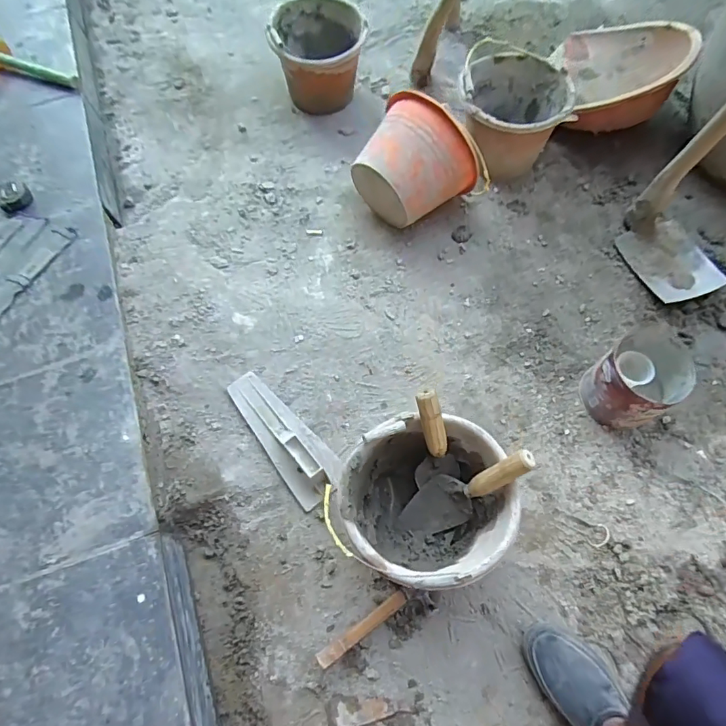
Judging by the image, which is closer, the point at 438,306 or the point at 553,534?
the point at 553,534

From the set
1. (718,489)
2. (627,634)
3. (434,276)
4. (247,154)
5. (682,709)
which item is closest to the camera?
(682,709)

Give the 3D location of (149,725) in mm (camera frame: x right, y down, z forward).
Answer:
(-342, 578, 776)

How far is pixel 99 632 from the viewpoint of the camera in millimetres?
826

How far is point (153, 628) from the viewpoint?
82.7 centimetres

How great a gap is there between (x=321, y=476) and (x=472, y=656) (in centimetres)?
40.6

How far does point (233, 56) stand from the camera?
5.084ft

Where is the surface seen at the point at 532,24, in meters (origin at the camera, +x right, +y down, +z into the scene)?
(0.561, -1.123, 1.618)

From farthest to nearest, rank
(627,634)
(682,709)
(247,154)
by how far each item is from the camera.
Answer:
(247,154), (627,634), (682,709)

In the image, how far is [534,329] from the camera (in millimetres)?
1131

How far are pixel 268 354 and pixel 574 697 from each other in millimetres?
813

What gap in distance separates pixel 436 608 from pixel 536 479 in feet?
1.03

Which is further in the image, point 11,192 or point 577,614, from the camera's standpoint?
point 11,192

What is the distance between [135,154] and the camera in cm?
138.6

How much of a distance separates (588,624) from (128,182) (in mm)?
1502

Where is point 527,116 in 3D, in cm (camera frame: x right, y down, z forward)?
(45.5, -68.5, 135.4)

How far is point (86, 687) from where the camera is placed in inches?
31.57

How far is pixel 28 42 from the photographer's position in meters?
1.47

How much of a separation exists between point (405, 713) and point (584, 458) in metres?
0.57

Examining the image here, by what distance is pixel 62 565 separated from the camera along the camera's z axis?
2.859 ft

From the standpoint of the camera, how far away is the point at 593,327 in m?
1.14

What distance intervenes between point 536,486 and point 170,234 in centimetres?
102.4

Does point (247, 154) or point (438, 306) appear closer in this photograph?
point (438, 306)
